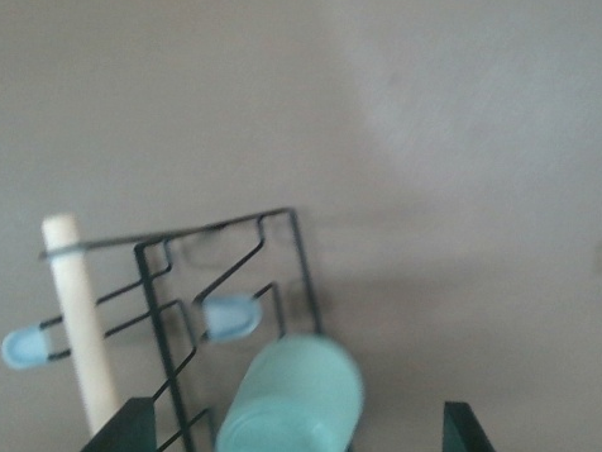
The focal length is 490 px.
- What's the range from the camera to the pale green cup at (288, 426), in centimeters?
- I'd estimate 21.9 cm.
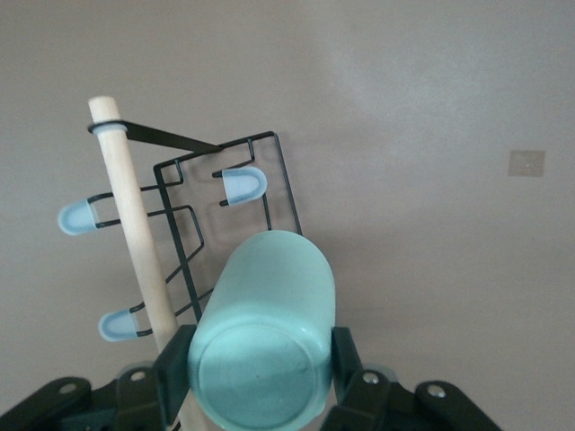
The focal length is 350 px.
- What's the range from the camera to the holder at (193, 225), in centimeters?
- I'd estimate 36.2 cm.
